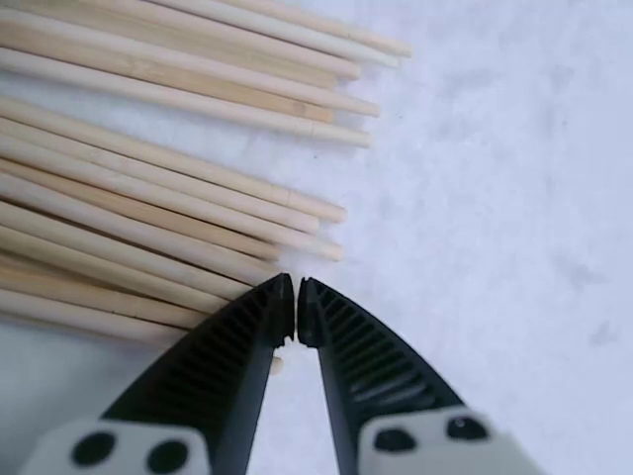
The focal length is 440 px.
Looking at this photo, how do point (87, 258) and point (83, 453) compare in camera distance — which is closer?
point (83, 453)

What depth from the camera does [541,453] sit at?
18.4 centimetres

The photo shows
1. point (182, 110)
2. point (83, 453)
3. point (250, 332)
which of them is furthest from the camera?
point (182, 110)

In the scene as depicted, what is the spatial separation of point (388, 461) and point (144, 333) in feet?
0.314

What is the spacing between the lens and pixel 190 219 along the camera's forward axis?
0.151 m

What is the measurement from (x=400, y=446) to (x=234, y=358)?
0.043 metres

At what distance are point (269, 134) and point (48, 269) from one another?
8.5cm

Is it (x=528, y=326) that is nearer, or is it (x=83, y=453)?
(x=83, y=453)

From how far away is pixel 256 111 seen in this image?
15.5 cm

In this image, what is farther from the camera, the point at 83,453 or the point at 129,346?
the point at 129,346

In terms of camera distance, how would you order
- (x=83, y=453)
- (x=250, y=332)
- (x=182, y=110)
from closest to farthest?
(x=83, y=453)
(x=250, y=332)
(x=182, y=110)

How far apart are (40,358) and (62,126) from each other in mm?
73

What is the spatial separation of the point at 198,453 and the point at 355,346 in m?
0.043

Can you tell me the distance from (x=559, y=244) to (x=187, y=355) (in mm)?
160

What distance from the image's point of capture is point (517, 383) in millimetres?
183

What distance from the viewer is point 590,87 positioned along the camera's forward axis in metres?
0.201

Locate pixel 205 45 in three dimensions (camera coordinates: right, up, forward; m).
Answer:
(-0.042, 0.067, 0.155)

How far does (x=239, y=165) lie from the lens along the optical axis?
160 millimetres

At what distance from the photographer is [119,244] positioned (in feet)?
0.466

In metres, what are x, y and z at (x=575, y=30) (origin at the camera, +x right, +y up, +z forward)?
(0.112, 0.094, 0.201)

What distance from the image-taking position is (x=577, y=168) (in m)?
0.195

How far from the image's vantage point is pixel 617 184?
200mm

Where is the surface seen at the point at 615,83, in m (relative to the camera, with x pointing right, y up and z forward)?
(0.133, 0.071, 0.206)
